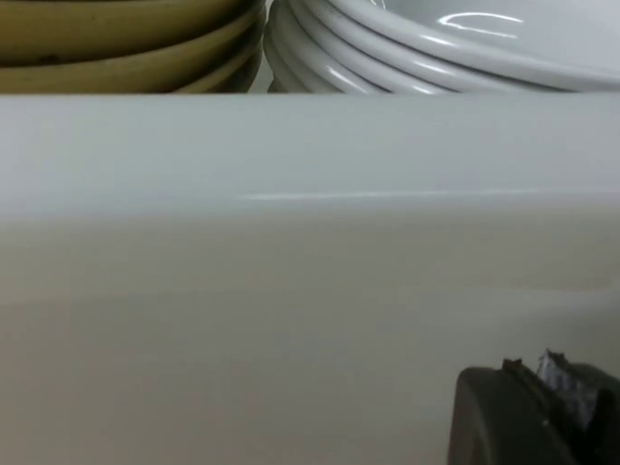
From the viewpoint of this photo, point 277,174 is 0.127 metres away.
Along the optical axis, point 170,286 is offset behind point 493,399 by 0.021 metres.
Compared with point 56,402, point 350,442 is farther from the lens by 0.040 metres.
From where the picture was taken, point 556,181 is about 0.137 metres away.
